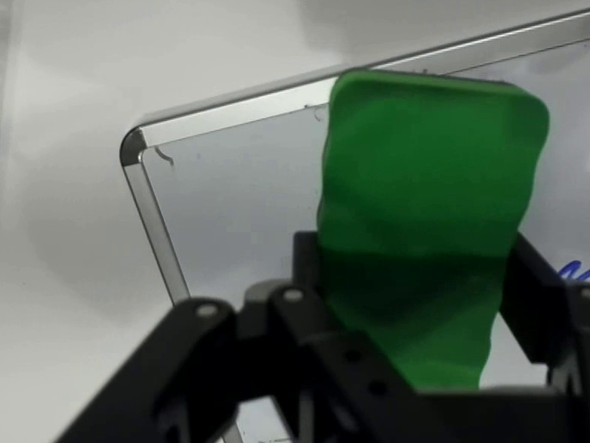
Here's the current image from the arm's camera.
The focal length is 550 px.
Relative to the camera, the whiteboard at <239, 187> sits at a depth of 0.32 metres.
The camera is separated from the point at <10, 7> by 0.31 metres.
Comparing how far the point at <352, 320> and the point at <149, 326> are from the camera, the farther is the point at <149, 326>.
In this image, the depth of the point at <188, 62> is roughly 0.30 metres.
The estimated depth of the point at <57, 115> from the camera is 0.33 metres.
